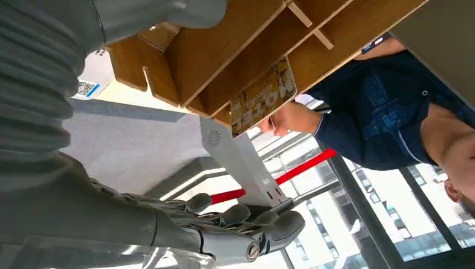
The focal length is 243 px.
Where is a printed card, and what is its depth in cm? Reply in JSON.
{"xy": [263, 95], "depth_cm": 15.4}
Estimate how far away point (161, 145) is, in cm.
226.1
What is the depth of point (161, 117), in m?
1.825
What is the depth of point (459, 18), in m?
0.182
